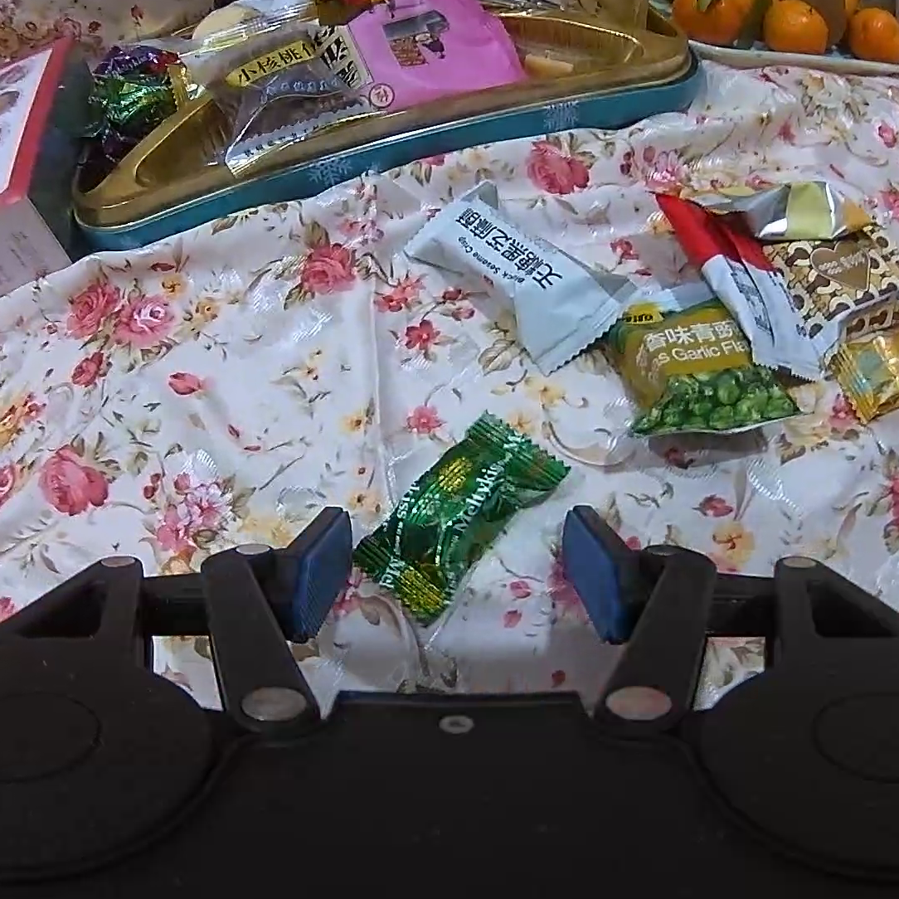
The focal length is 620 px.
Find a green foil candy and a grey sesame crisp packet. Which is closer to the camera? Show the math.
Green foil candy: pixel (459, 516), depth ≈ 16.2 cm
Grey sesame crisp packet: pixel (524, 275), depth ≈ 19.3 cm
Comparison: 16.2 < 19.3
Closer to the camera: green foil candy
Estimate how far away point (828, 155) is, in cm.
25.3
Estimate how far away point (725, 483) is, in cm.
17.2
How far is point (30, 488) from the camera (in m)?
0.180
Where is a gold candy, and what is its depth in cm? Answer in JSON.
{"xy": [897, 367], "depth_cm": 17.2}
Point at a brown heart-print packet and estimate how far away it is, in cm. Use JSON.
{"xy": [838, 273], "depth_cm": 19.0}
